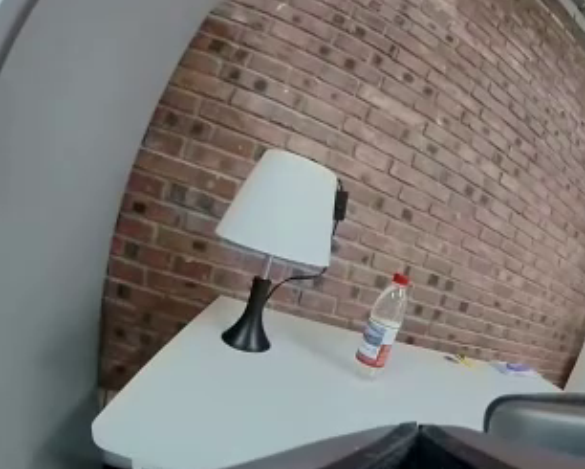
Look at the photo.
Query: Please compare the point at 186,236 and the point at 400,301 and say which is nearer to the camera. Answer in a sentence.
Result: Between the point at 186,236 and the point at 400,301, the lens is nearest to the point at 400,301.
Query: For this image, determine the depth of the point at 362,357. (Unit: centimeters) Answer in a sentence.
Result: The point at 362,357 is at a depth of 53.4 cm.
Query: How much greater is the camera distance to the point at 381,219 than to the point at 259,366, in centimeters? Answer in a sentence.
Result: The point at 381,219 is more remote from the camera than the point at 259,366 by 38.8 cm.
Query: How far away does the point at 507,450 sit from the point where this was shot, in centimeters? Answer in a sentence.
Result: The image puts the point at 507,450 at a depth of 5.4 cm.
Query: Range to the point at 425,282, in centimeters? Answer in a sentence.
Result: The depth at the point at 425,282 is 92.6 cm.
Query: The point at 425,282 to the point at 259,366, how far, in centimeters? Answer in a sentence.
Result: The direct distance between the point at 425,282 and the point at 259,366 works out to 67.0 cm.
